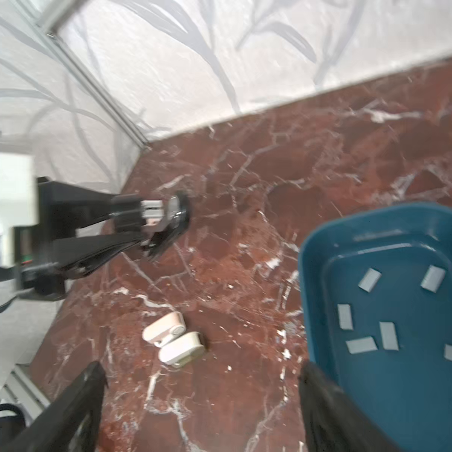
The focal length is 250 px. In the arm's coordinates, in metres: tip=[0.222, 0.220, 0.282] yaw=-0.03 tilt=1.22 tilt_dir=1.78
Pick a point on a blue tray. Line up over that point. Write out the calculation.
Blue tray: at (442, 405)
Spot straight below the gripper: (335, 419)
Offset right in the image ≈ 0.095 m
Offset up in the image ≈ 0.005 m
Image right, in the arm's axes = (cos(yaw), sin(yaw)) = (cos(-0.03), sin(-0.03)) = (1.000, -0.030)
Image up, in the arm's axes = (-sin(yaw), cos(yaw)) = (0.030, 1.000)
Move = offset right * image right + offset up * image up = 0.095 * (1.000, -0.030) + 0.005 * (0.030, 1.000) = (0.095, 0.002) m
Goal = tip + move = (0.222, 0.220) + (0.095, 0.002) = (0.317, 0.222) m
Distance to move = sqrt(0.095^2 + 0.002^2) = 0.095 m
Lined up already (within 0.02 m)? 0.095 >= 0.02, so no
